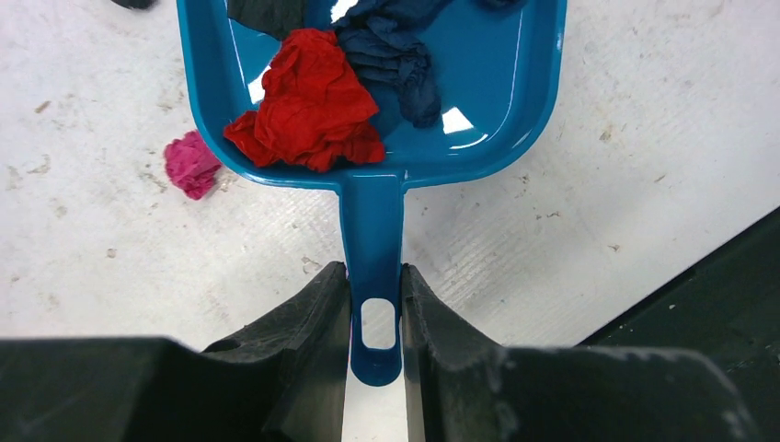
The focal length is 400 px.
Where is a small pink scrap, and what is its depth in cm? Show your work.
Pixel: (191, 164)
Edge pixels: (173, 141), (209, 190)
Apparent span = √((209 - 173)² + (190 - 141)²) = 61 px
Real span ≈ 3.6 cm
Depth = focal length × real span / apparent span = 400 × 3.6 / 61 = 23.6 cm
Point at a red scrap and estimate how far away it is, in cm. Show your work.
Pixel: (308, 101)
Edge pixels: (287, 37), (308, 168)
Apparent span = √((308 - 287)² + (168 - 37)²) = 133 px
Real span ≈ 4.2 cm
Depth = focal length × real span / apparent span = 400 × 4.2 / 133 = 12.6 cm
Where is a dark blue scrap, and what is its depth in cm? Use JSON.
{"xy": [391, 50], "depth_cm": 13.1}
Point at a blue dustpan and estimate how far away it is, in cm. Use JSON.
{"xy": [373, 197], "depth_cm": 13.0}
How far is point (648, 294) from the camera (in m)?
0.251
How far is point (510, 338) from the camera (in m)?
0.261
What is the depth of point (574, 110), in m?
0.245
